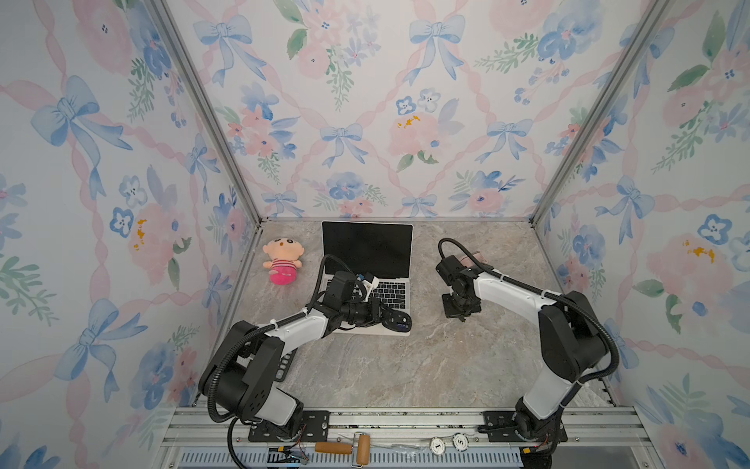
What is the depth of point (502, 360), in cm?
86.7
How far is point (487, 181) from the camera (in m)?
1.123
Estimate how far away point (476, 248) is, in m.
1.136
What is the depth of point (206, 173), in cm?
91.8
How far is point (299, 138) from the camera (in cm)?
98.7
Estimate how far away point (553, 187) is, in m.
1.103
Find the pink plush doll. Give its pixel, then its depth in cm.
(284, 253), 103.5 cm
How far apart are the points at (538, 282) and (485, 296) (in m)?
0.510
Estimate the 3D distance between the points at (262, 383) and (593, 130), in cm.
113.7
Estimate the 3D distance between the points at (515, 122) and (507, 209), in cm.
38.6
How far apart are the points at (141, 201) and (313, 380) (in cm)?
61.5
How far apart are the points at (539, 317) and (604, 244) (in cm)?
58.3
